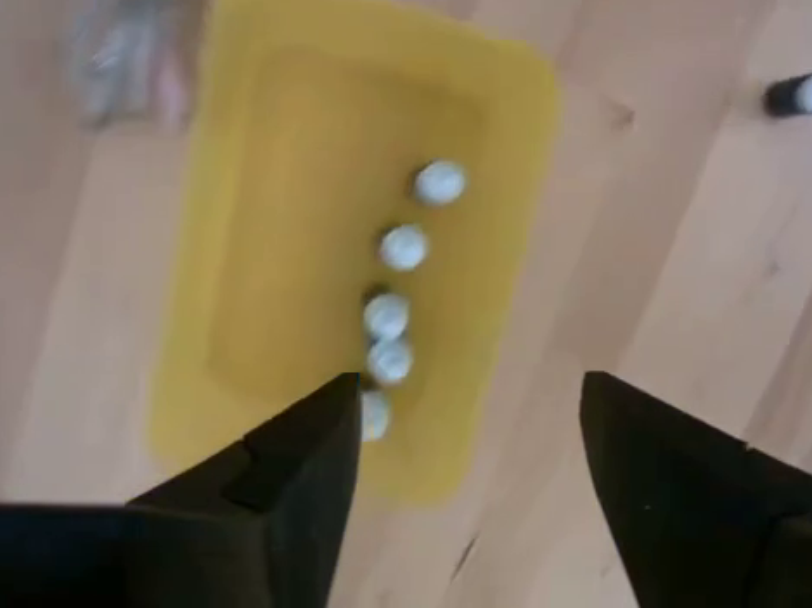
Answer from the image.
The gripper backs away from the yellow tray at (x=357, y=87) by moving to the right.
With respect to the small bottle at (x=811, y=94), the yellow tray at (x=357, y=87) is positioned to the left in the frame.
